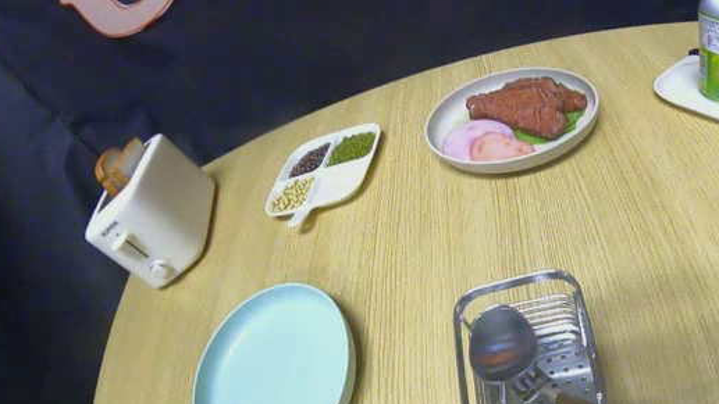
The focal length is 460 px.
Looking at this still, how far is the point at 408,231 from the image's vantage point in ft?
1.528

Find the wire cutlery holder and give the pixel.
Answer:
(526, 356)

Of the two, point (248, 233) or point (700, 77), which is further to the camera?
point (248, 233)

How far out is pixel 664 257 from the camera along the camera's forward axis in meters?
0.291

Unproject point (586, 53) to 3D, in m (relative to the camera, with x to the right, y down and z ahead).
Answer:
(0.290, -0.263, 0.567)

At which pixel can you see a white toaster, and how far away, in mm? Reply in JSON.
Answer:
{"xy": [152, 214], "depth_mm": 620}

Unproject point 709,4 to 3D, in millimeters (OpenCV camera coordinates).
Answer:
(291, -252, 307)

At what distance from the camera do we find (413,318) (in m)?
0.379

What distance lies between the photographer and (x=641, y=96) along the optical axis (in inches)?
17.40

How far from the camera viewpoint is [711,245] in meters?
0.276

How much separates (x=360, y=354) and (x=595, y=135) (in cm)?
34.3

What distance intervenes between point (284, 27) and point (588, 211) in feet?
2.120

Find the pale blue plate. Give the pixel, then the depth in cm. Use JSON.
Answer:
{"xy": [274, 376], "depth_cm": 41.0}

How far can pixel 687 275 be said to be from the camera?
0.886ft

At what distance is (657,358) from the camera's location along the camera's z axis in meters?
0.240

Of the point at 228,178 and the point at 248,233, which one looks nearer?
the point at 248,233

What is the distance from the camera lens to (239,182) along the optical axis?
2.603 feet

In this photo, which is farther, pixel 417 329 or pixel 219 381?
pixel 219 381

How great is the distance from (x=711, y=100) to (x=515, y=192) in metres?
0.253

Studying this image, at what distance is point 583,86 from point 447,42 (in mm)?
338
